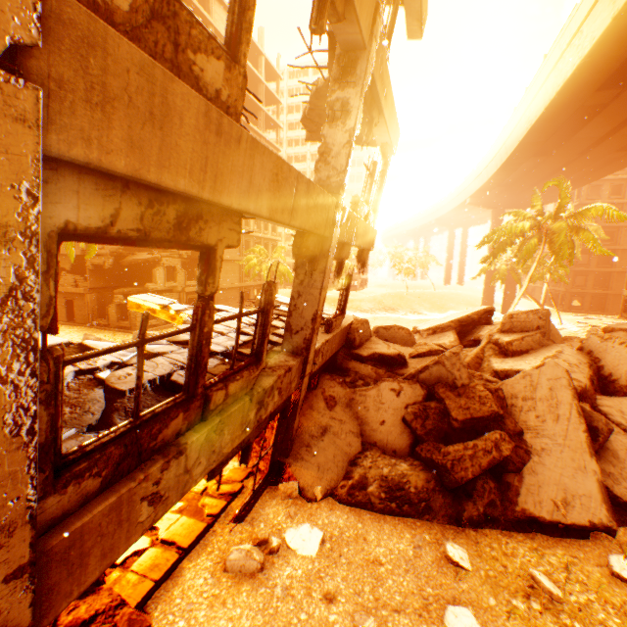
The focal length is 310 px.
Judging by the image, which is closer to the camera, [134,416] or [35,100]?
[35,100]

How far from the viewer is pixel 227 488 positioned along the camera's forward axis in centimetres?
621

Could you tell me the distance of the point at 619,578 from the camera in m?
4.83

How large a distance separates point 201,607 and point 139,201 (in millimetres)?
5050

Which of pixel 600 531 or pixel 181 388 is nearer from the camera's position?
pixel 181 388

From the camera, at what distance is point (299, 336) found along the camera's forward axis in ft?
20.2

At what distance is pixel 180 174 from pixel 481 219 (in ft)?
253

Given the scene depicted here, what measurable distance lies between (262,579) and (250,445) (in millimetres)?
1832

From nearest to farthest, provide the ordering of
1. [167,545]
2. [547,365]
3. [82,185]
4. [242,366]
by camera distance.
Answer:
[82,185]
[242,366]
[167,545]
[547,365]

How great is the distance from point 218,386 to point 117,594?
3209 mm

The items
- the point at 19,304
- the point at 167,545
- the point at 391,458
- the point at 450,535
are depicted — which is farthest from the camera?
the point at 391,458

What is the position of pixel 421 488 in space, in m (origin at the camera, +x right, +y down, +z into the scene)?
(2.03, 3.28, 5.88)

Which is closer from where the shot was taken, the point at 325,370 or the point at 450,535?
the point at 450,535

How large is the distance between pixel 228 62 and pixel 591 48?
68.9ft

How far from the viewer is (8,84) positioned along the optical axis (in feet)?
4.01

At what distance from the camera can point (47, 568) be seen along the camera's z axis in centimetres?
201

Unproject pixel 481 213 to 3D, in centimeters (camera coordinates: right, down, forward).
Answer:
(3154, -1885, 5884)

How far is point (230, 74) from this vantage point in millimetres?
2588

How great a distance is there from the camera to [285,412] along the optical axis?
634 cm

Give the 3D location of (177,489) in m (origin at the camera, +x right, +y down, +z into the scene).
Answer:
(-1.38, 1.78, 3.18)

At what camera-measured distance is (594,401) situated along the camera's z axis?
861 centimetres

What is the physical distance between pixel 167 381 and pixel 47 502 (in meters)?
2.59

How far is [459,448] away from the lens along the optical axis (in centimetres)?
609
